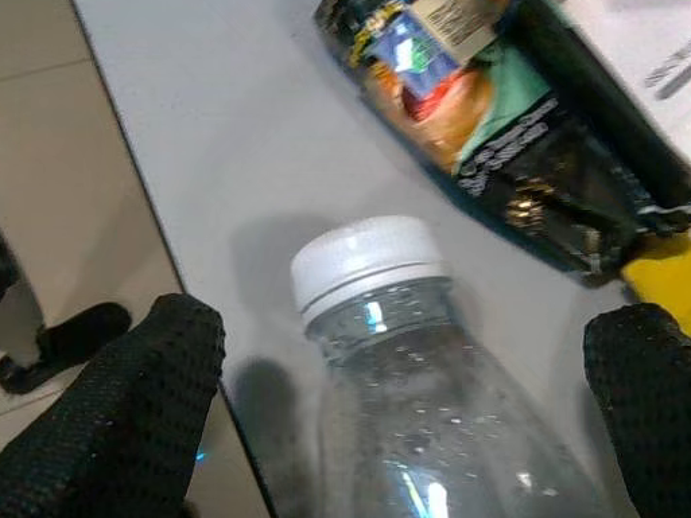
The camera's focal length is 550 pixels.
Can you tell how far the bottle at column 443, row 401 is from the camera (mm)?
Approximately 90 millimetres
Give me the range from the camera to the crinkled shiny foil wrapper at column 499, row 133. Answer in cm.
Approximately 13.2 centimetres
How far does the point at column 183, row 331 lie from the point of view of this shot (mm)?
Approximately 84 millimetres
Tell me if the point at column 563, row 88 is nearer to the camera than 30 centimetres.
Yes
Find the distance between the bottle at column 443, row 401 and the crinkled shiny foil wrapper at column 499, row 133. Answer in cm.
Approximately 7.2 centimetres
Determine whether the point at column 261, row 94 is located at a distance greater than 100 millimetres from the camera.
Yes
